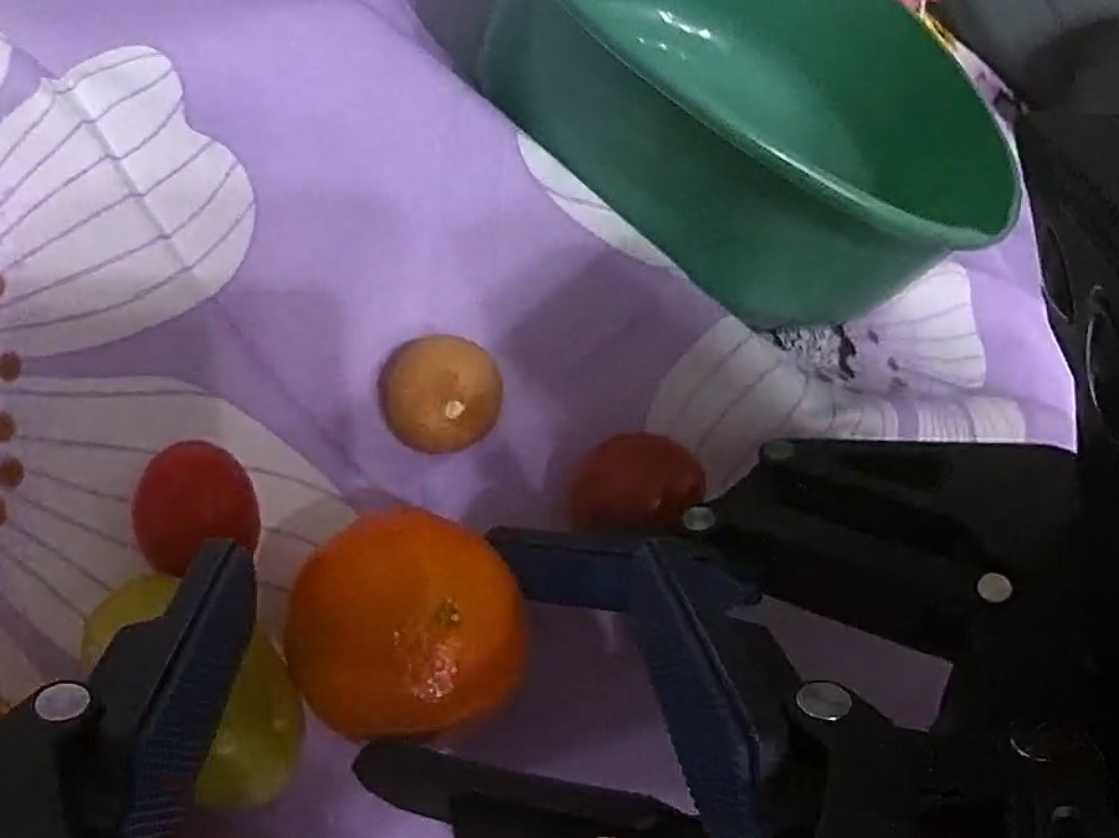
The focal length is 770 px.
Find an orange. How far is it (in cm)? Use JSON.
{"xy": [406, 620], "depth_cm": 12.0}
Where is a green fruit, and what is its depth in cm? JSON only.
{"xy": [255, 749], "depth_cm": 11.2}
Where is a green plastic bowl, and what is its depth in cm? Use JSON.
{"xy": [689, 49], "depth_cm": 30.6}
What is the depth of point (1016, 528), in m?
0.110
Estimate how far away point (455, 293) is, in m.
0.189
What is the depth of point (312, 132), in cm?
19.2
